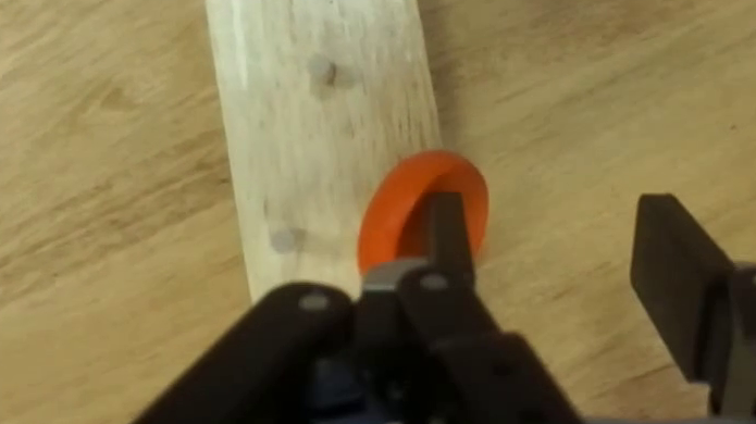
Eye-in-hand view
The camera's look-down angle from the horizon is 89 degrees.
